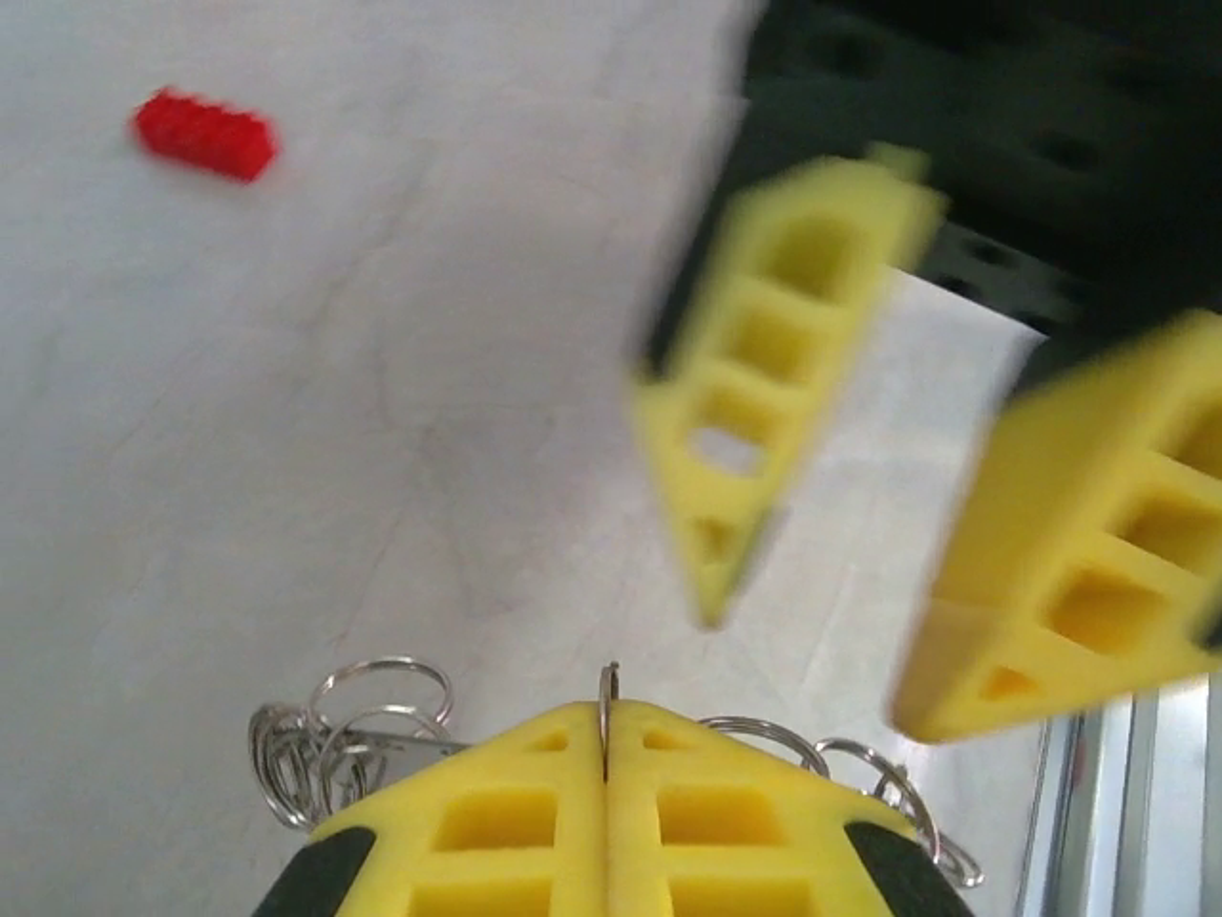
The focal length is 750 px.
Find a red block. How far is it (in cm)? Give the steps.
Position in the image: (205, 134)
Endpoints: (196, 166), (213, 102)
Size in the image = √((213 - 196)² + (166 - 102)²) = 66 px
Real size ≈ 3.5 cm
Depth = focal length · real size / size in the image = 750 · 3.5 / 66 = 39.8 cm
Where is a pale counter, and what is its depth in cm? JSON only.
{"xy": [382, 440], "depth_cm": 32.4}
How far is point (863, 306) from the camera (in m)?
0.089
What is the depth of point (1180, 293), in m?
0.089
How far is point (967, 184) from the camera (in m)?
0.116
